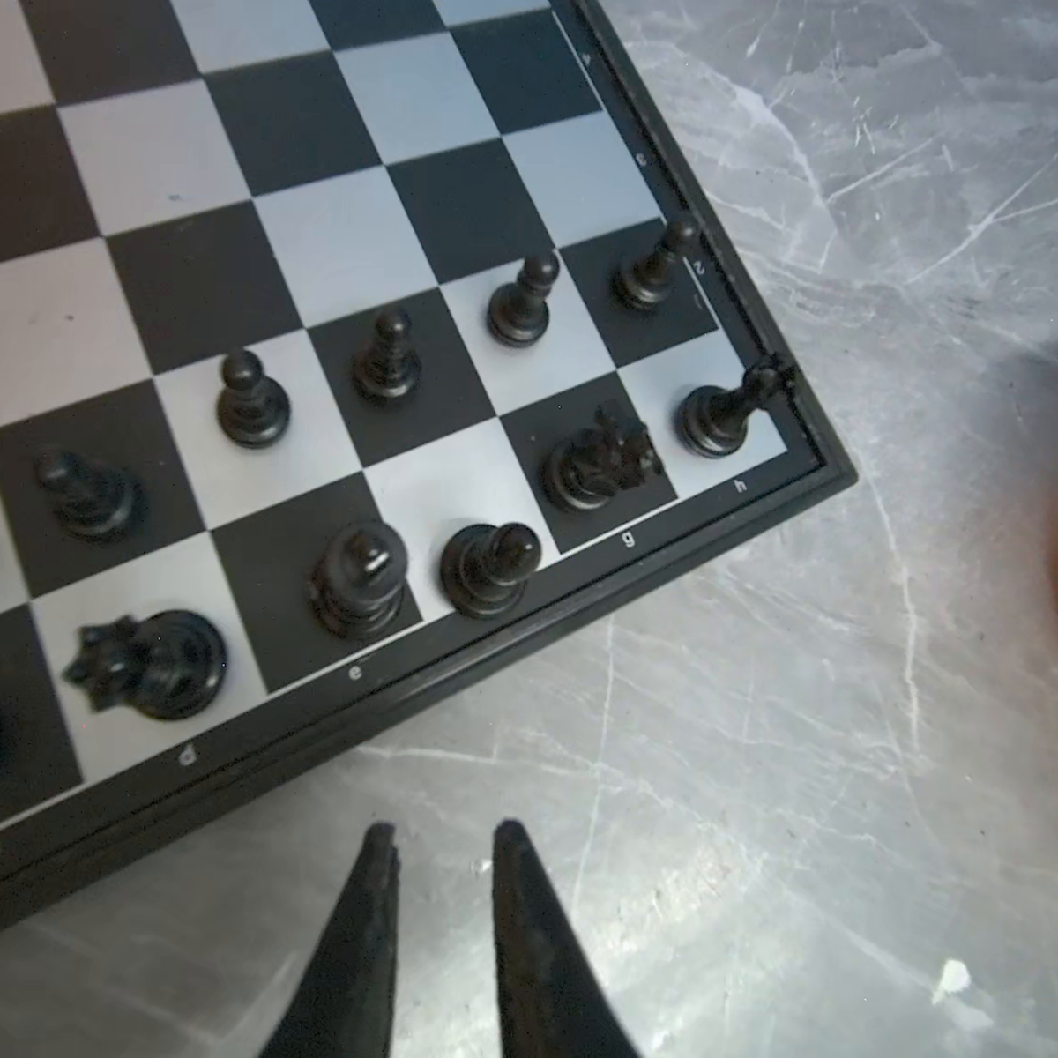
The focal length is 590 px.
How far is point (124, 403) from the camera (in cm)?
13.1
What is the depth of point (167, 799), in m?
0.12
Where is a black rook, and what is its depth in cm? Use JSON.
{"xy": [717, 421], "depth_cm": 14.6}
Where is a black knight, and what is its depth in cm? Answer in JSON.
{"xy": [598, 464], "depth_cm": 12.8}
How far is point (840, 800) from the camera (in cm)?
16.1
